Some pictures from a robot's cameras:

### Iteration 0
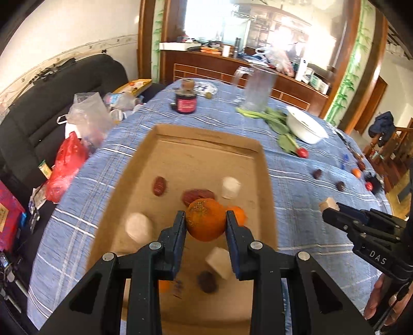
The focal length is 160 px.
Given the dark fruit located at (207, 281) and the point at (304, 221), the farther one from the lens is the point at (304, 221).
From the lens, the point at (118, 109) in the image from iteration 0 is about 73.8 centimeters away.
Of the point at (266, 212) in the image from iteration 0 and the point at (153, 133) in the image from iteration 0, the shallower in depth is the point at (266, 212) in the image from iteration 0.

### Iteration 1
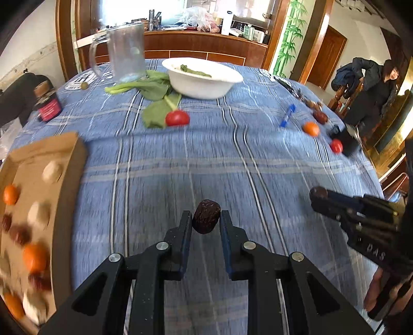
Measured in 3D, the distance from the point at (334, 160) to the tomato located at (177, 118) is 27.9 centimeters.
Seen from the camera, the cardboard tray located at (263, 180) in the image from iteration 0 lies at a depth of 24.2 centimeters.
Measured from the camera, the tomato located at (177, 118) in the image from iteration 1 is 19.5 centimeters away.
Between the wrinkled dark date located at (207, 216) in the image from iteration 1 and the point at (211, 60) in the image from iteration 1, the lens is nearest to the wrinkled dark date located at (207, 216) in the image from iteration 1.
